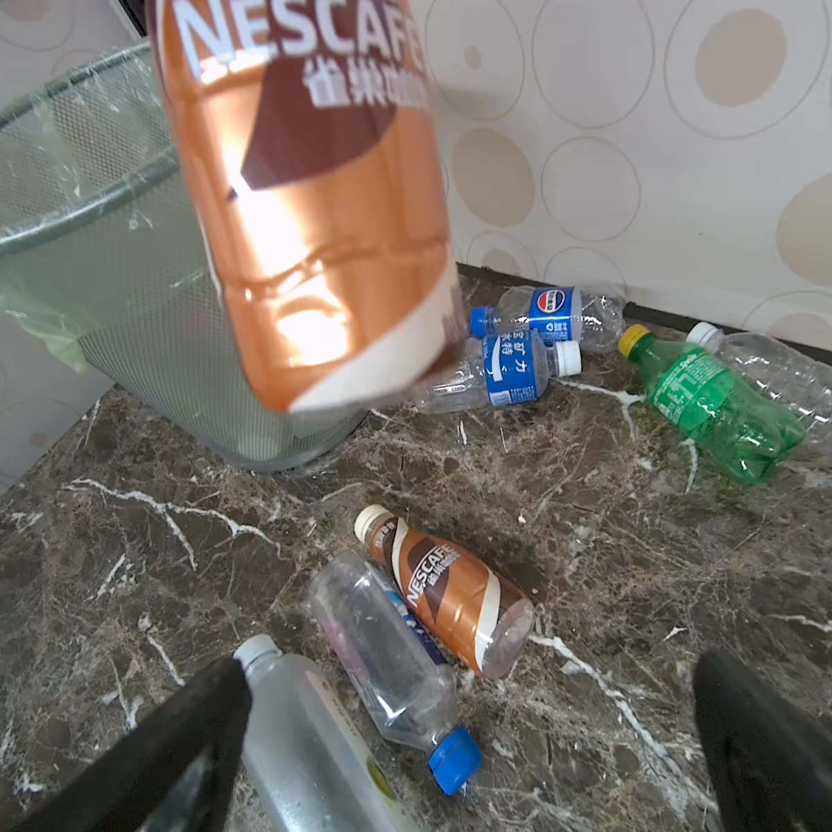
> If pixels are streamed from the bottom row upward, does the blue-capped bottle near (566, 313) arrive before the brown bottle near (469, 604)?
no
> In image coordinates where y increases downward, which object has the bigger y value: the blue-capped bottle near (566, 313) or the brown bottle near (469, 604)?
the brown bottle
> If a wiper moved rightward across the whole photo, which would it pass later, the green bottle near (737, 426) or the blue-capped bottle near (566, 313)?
the green bottle
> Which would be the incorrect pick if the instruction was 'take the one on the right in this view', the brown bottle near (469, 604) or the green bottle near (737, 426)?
the brown bottle
